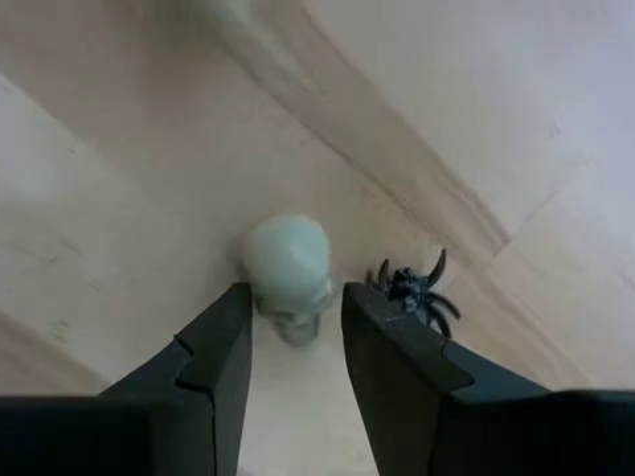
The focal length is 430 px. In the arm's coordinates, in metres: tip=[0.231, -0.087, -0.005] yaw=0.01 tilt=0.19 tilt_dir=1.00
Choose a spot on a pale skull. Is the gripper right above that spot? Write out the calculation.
Pale skull: pixel (290, 273)
Going straight down, the gripper lands at: (308, 308)
Error right in the picture ≈ -0.004 m
Error up in the picture ≈ 0.009 m
Picture right, in the arm's axes = (cos(yaw), sin(yaw)) = (cos(0.01), sin(0.01)) = (1.000, 0.010)
Picture up, in the arm's axes = (-sin(yaw), cos(yaw)) = (-0.010, 1.000)
Move = error right * picture right + error up * picture up = -0.004 * (1.000, 0.010) + 0.009 * (-0.010, 1.000) = (-0.004, 0.009) m
New position = tip + move = (0.231, -0.087) + (-0.004, 0.009) = (0.227, -0.078) m
Distance to move = sqrt((-0.004)^2 + 0.009^2) = 0.010 m
Lined up (within 0.02 m)? 0.010 < 0.02, so yes
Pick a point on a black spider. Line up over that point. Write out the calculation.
Black spider: pixel (417, 291)
Going straight down, the gripper lands at: (308, 308)
Error right in the picture ≈ 0.030 m
Error up in the picture ≈ 0.003 m
Picture right, in the arm's axes = (cos(yaw), sin(yaw)) = (cos(0.01), sin(0.01)) = (1.000, 0.010)
Picture up, in the arm's axes = (-sin(yaw), cos(yaw)) = (-0.010, 1.000)
Move = error right * picture right + error up * picture up = 0.030 * (1.000, 0.010) + 0.003 * (-0.010, 1.000) = (0.030, 0.003) m
New position = tip + move = (0.231, -0.087) + (0.030, 0.003) = (0.261, -0.084) m
Distance to move = sqrt(0.030^2 + 0.003^2) = 0.030 m
Already lined up (within 0.02 m)? 0.030 >= 0.02, so no
